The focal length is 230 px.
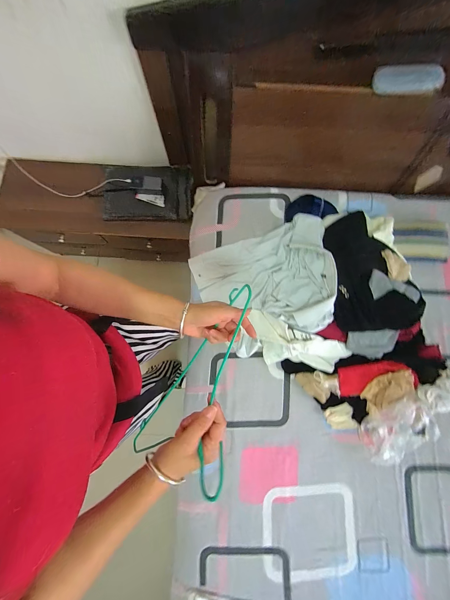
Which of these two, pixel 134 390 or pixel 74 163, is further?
pixel 74 163

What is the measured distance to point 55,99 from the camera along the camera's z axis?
797 millimetres

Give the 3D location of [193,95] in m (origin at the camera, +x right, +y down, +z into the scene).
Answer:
(-0.096, -0.627, 0.708)

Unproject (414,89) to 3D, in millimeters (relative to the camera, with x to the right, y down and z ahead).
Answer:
(527, -587, 642)

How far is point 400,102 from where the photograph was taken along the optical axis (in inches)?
26.35

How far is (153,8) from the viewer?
53.0cm

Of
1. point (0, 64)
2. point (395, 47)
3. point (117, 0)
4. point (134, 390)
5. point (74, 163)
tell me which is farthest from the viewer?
point (74, 163)

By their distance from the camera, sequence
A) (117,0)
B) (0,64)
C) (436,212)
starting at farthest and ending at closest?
1. (436,212)
2. (0,64)
3. (117,0)

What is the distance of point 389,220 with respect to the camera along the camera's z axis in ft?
2.593

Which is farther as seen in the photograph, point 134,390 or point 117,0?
point 117,0

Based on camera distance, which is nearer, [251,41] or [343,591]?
[251,41]

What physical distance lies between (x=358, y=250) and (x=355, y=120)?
0.397 m

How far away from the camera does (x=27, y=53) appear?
2.203 ft

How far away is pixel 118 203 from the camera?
97.6cm

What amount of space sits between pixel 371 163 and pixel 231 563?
1.446 metres

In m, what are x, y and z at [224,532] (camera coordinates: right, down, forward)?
(-0.002, 0.744, 0.738)

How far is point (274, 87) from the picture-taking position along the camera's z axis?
658 mm

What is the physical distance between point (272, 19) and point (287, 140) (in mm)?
281

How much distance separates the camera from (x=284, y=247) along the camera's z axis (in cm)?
83.2

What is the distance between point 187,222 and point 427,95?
836mm

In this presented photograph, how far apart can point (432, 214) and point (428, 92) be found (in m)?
0.411

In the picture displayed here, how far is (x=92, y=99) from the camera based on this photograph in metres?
0.797

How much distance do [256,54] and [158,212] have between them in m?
0.590
